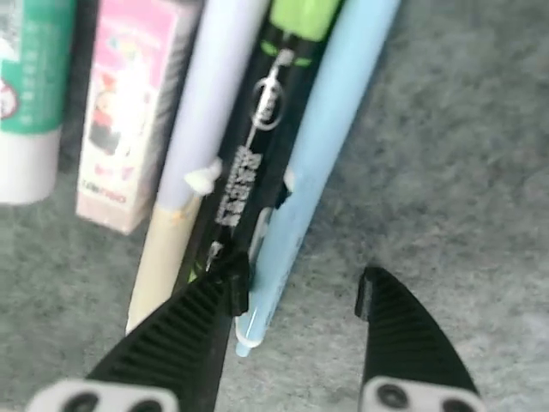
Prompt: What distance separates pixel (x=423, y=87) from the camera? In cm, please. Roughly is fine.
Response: 9 centimeters

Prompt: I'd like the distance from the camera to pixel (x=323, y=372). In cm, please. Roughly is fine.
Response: 14 centimeters

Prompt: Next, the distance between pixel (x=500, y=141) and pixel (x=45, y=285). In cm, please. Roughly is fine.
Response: 15 centimeters

